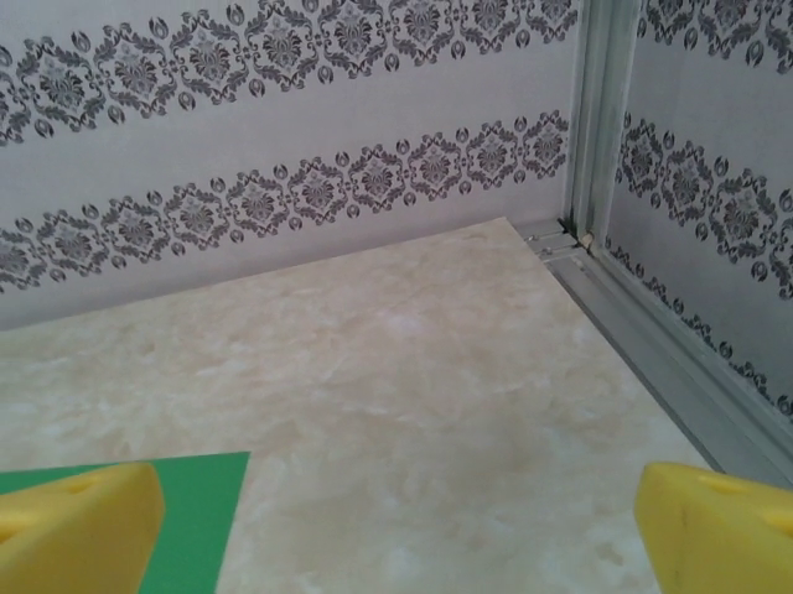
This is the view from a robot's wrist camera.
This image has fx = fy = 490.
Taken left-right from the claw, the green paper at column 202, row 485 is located 0.125 meters left.
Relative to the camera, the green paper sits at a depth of 0.311 meters.
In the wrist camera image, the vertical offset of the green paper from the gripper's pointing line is 0.169 meters down.
